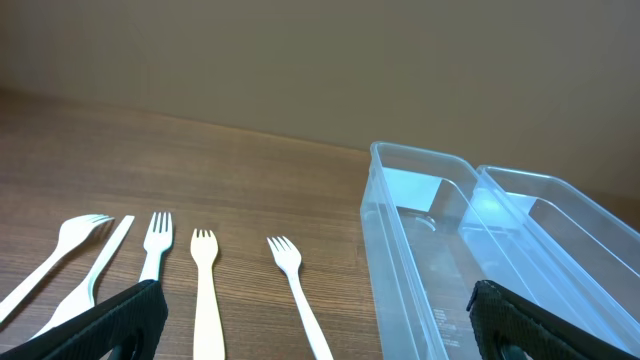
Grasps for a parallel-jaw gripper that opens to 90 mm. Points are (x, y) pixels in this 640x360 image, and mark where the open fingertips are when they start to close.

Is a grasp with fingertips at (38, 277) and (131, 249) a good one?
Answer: No

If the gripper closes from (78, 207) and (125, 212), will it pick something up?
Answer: No

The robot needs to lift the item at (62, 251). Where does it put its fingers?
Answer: [[45, 244], [101, 248]]

